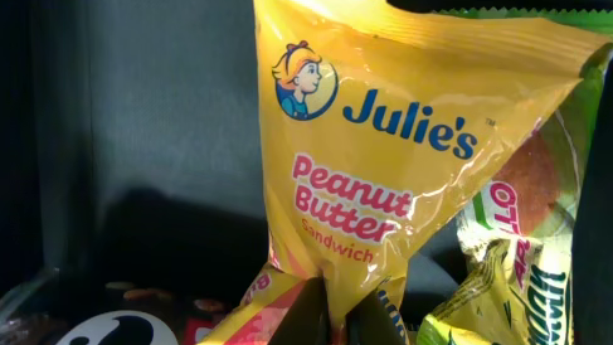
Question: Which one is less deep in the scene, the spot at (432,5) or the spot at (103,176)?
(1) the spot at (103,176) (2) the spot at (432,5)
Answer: 2

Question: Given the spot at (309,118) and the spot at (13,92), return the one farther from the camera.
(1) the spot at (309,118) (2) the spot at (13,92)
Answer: 2

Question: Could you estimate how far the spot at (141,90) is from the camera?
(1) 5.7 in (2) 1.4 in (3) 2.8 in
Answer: 1

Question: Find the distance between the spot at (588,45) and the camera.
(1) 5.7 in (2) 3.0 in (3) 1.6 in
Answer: 2

